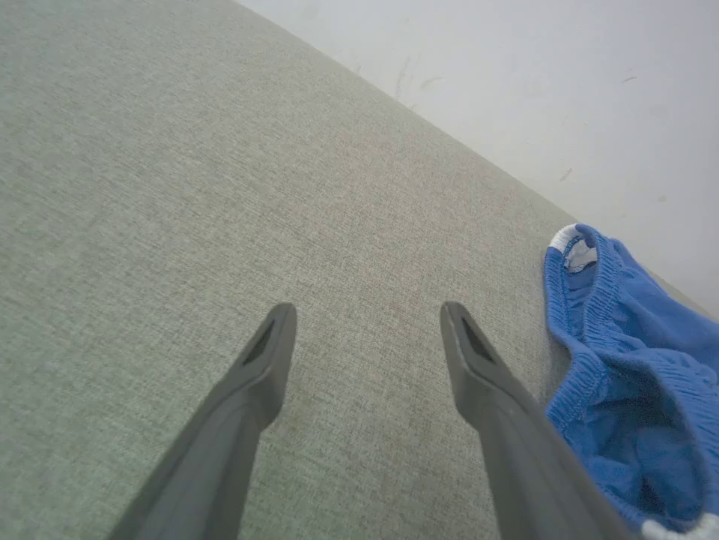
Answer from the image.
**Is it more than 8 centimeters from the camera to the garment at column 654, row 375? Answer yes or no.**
yes

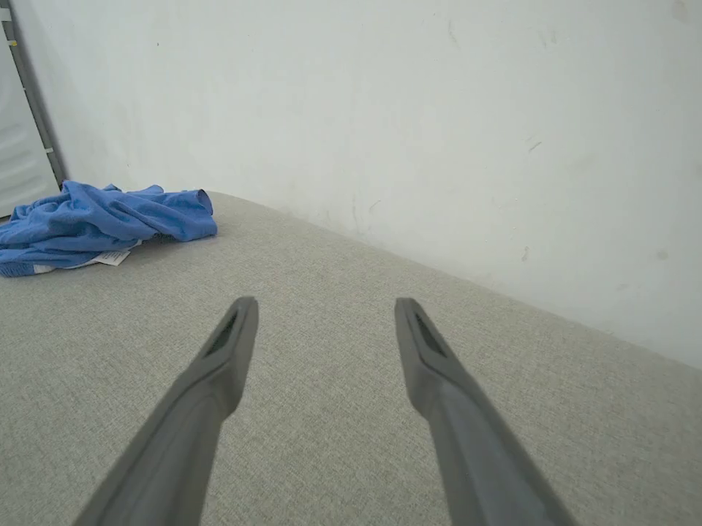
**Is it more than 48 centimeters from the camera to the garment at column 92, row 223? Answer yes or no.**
no

